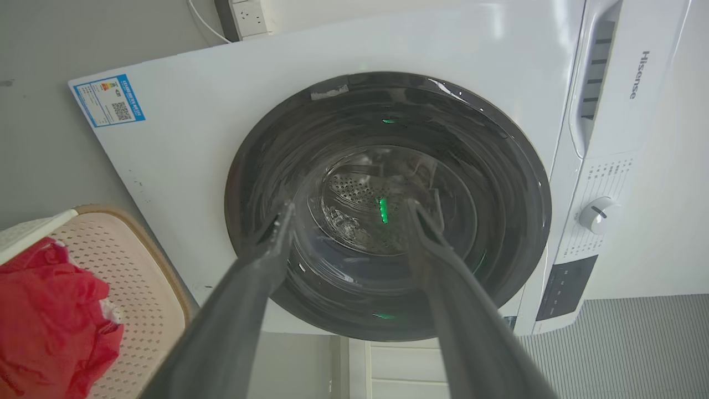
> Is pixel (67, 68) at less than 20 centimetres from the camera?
nope
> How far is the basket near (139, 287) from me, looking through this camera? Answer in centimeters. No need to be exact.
45
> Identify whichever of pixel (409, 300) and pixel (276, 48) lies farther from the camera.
pixel (409, 300)
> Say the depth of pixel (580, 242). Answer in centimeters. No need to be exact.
45
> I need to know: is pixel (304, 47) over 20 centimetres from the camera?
yep
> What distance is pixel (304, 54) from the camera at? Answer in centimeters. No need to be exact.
35
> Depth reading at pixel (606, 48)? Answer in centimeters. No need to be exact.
30
